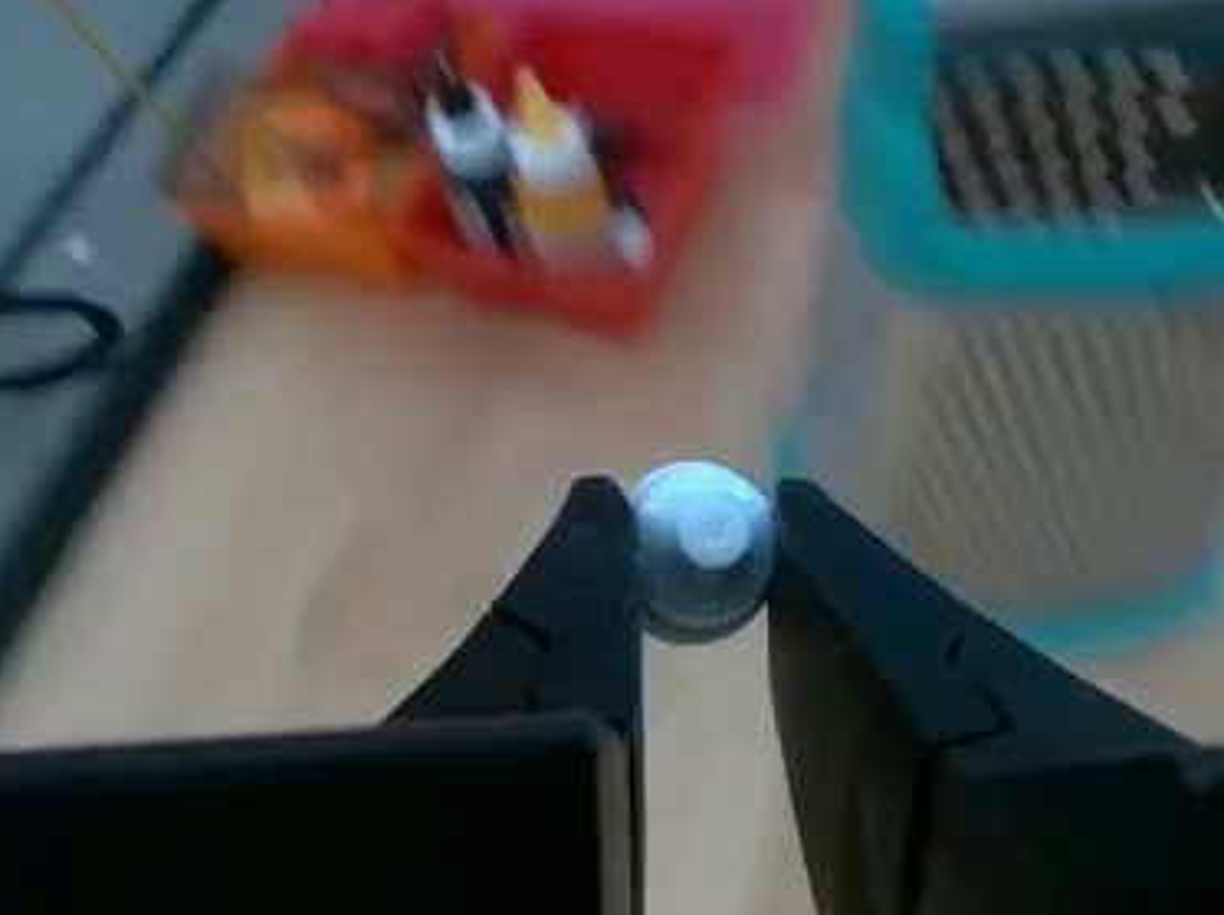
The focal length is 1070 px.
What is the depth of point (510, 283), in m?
0.451
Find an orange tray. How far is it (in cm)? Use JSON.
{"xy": [296, 182], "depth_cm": 49.2}
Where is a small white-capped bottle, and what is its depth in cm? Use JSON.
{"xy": [697, 532], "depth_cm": 9.5}
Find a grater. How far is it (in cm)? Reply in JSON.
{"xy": [1123, 264], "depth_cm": 22.3}
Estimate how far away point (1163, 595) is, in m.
0.349
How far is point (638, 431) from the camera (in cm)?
43.5
